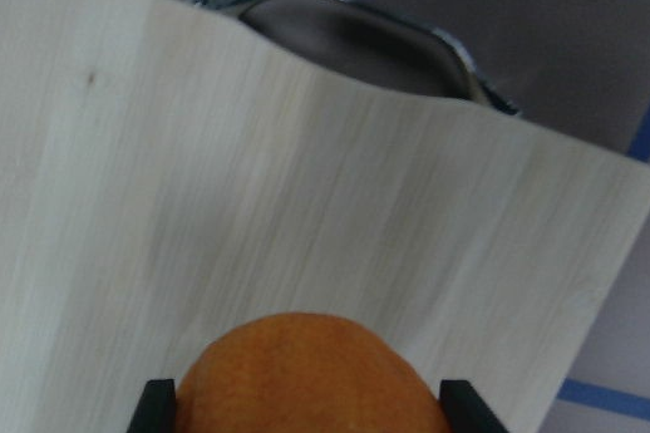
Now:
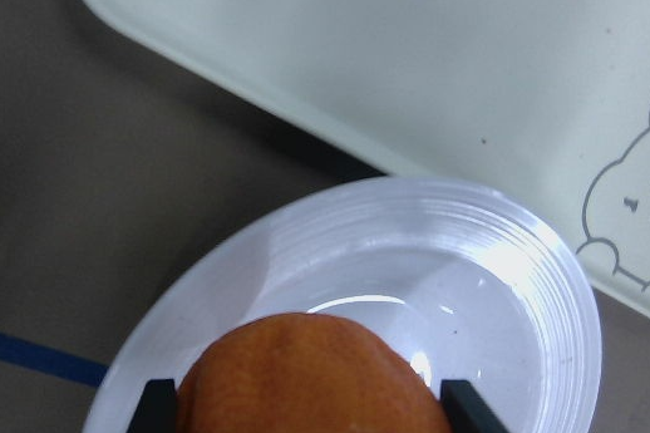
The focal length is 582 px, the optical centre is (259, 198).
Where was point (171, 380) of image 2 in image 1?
on the gripper
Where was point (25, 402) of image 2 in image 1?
out of view
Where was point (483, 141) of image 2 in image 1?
out of view
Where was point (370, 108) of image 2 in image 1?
out of view
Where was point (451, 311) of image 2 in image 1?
out of view
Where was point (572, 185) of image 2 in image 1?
out of view
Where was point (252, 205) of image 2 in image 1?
out of view
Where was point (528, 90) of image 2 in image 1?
out of view
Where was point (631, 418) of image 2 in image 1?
out of view
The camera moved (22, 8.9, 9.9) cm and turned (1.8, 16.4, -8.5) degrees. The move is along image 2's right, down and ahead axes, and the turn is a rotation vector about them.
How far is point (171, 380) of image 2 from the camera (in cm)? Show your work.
In image 1: it moves with the camera, so can't triangulate
Depth by eye ≈ 15.1 cm
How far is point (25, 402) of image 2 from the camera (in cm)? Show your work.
In image 1: out of view, so can't triangulate
Depth by eye ≈ 21.0 cm
